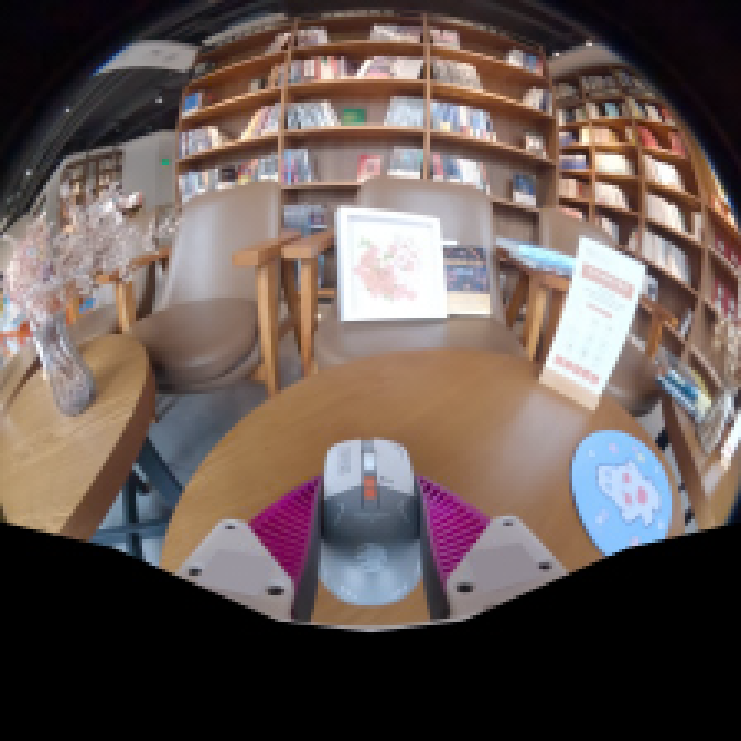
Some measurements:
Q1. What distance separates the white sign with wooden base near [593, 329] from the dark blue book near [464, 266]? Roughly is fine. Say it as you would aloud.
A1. fifty-four centimetres

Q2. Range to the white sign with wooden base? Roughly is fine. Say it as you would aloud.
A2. thirty centimetres

